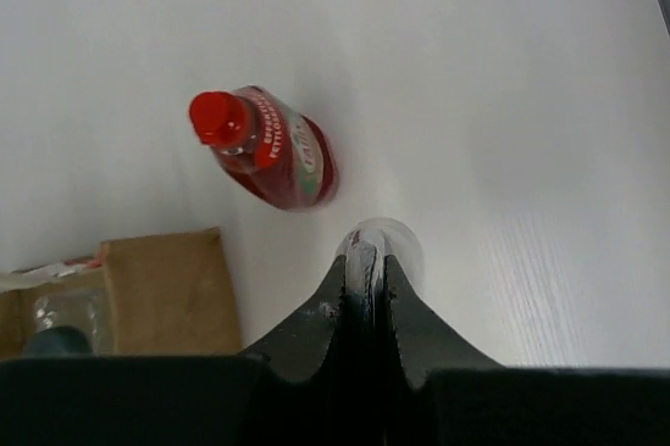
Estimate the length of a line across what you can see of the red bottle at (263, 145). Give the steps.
Real span ~ 5.8 cm
Opposite edges: (239, 183), (288, 108)
Span in the image = sqrt((288 - 239)**2 + (183 - 108)**2) = 90 px
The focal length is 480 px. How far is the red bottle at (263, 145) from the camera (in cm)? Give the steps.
Distance = focal length * real span / span in the image = 480 * 5.8 / 90 = 30.9 cm
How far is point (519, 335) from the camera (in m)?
0.412
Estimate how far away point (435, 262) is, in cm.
42.4
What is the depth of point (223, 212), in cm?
44.6
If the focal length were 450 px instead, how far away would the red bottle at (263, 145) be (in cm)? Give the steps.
Distance = focal length * real span / span in the image = 450 * 5.8 / 90 = 29.0 cm
